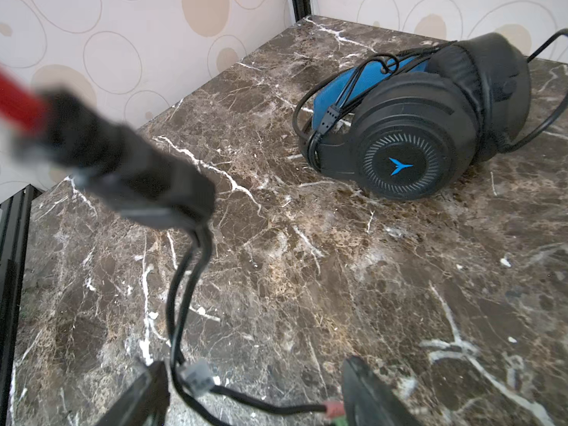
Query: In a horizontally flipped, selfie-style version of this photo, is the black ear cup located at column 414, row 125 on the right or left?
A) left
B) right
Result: A) left
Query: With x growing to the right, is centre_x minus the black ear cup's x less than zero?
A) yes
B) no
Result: A) yes
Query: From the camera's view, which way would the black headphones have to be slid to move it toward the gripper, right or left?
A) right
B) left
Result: B) left
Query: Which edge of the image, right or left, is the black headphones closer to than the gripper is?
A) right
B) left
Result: A) right
